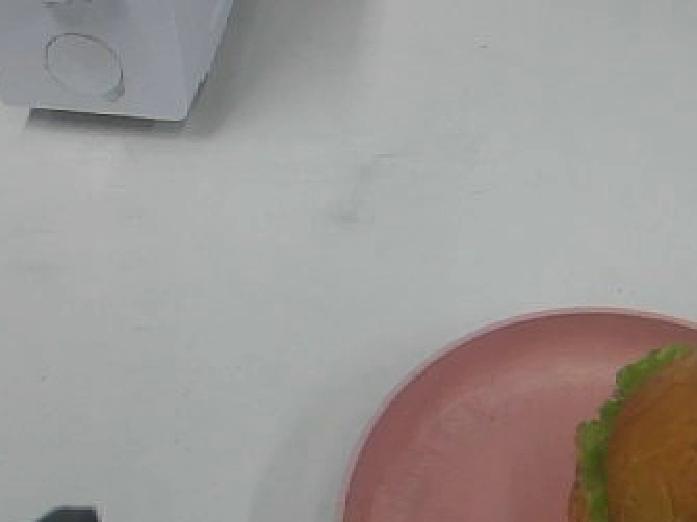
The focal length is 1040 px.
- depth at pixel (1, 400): 43 cm
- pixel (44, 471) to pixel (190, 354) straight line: 8 cm
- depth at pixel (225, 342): 45 cm
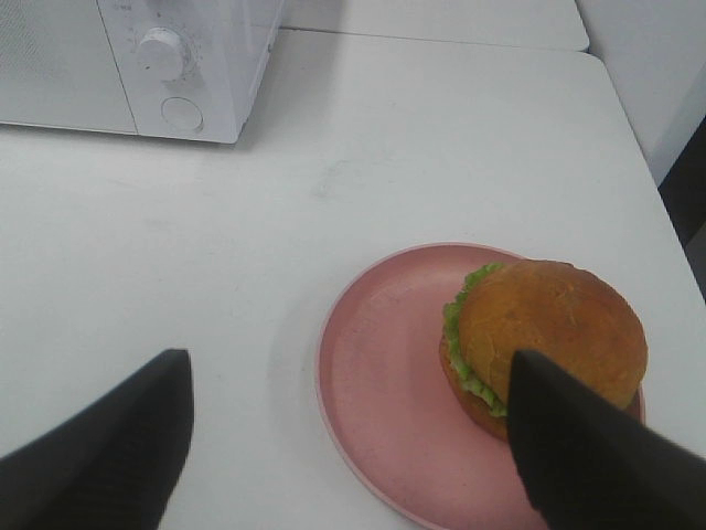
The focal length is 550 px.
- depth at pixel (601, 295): 29 cm
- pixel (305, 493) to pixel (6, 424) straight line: 20 cm
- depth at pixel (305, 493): 33 cm
